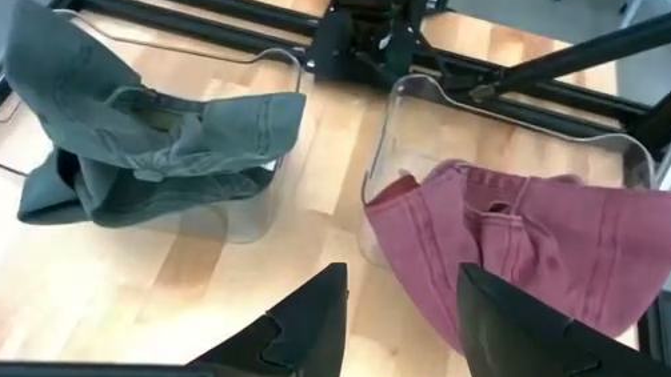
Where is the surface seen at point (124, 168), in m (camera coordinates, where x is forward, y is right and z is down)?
(0.296, -0.141, -0.013)

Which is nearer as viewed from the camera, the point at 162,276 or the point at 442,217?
the point at 442,217

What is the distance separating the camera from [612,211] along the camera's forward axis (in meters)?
0.28

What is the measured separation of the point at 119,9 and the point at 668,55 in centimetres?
226.2

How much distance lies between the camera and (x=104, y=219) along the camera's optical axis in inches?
11.46

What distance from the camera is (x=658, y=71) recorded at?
1.83 metres

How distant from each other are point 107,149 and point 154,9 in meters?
0.37

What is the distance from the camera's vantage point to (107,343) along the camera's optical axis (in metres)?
0.38

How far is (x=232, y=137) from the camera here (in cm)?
36.2

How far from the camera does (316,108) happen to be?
53.1cm

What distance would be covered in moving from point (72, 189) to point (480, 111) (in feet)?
1.46

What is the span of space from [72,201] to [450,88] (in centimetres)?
42.0

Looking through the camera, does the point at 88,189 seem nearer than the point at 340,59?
Yes

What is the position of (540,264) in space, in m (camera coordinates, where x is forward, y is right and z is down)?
(0.286, 0.140, 0.052)

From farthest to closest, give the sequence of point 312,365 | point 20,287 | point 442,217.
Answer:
point 20,287
point 442,217
point 312,365

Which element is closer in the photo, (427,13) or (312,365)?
(312,365)

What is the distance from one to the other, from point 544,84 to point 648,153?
15.0cm

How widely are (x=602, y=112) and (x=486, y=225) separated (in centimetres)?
37.8

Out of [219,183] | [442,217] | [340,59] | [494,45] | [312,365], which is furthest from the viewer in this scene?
[494,45]

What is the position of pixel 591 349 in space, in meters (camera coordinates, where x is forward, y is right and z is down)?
(0.060, 0.038, 0.024)

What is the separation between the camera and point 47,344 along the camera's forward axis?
0.37m

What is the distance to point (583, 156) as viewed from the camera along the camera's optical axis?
529mm

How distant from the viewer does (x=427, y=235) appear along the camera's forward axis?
0.28 meters
